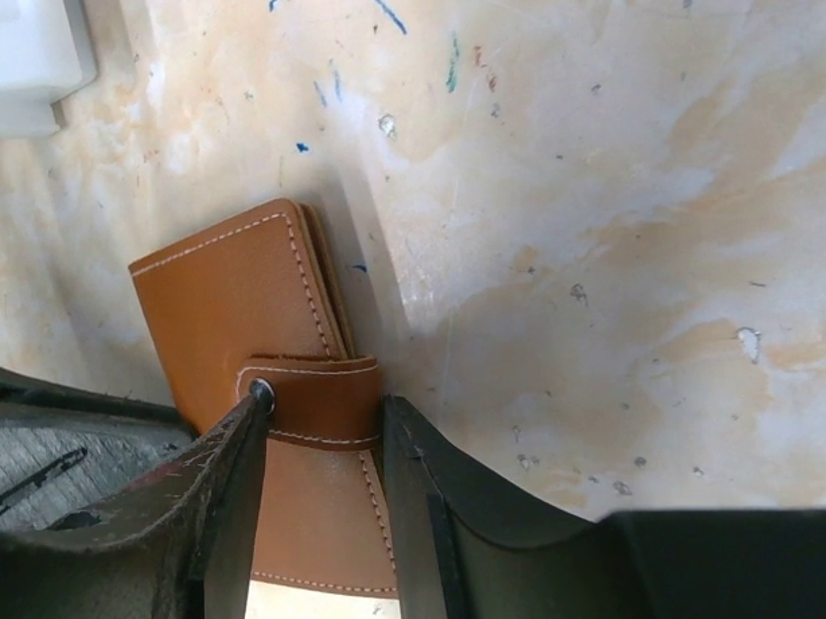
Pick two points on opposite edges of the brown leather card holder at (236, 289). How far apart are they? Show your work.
Real size ≈ 11.0 cm
Opposite edges: (211, 227), (364, 595)
Apparent size = √((364 - 211)² + (595 - 227)²) = 399 px
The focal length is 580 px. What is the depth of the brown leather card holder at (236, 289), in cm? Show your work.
Distance from the camera = focal length · real size / apparent size = 580 · 11.0 / 399 = 16.0 cm
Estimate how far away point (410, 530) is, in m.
0.10
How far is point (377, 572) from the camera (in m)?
0.16
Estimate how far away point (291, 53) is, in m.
0.14
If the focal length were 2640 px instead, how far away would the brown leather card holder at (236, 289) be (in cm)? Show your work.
Distance from the camera = focal length · real size / apparent size = 2640 · 11.0 / 399 = 72.8 cm
